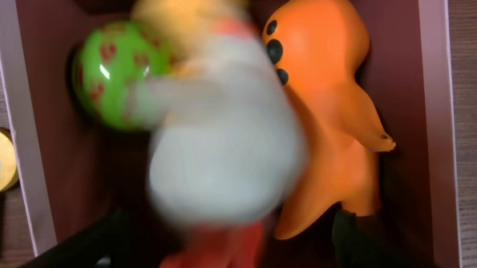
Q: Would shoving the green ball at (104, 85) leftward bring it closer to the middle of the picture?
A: no
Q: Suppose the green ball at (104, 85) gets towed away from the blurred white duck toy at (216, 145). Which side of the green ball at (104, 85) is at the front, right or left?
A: left
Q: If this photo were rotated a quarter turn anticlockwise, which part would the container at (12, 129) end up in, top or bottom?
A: bottom
